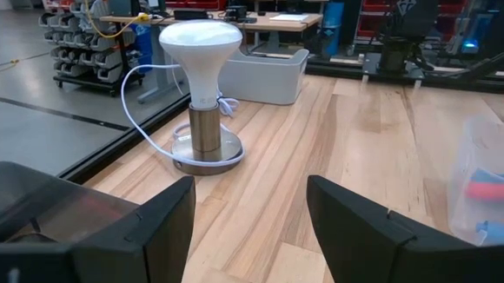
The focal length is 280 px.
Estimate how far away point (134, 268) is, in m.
0.053
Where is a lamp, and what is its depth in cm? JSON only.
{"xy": [200, 42], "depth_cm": 29.2}
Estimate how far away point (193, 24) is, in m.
0.316
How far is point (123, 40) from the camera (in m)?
3.021
